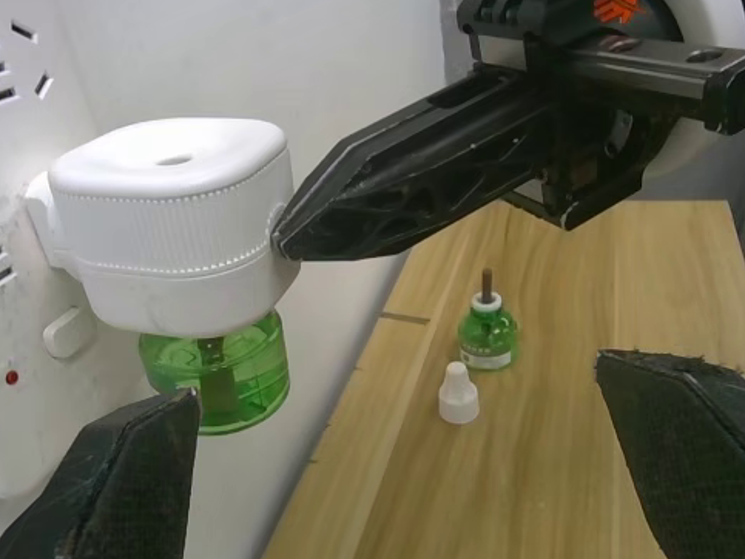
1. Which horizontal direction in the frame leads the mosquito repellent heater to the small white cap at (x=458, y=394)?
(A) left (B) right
(B) right
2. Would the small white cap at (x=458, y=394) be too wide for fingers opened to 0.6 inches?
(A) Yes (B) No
(A) Yes
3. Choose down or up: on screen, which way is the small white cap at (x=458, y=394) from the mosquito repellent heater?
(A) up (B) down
(B) down
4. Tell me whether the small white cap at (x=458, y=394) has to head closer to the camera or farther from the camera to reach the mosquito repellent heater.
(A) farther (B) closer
(B) closer
